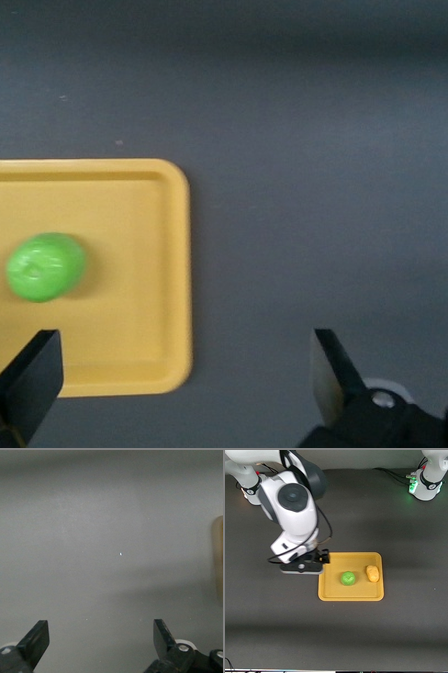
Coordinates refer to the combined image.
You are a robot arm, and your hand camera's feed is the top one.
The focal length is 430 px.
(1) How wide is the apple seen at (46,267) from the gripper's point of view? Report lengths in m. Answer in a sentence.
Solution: The width of the apple seen at (46,267) is 0.082 metres.
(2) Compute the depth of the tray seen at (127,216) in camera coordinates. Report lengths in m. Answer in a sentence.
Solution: The tray seen at (127,216) is at a depth of 0.491 metres.
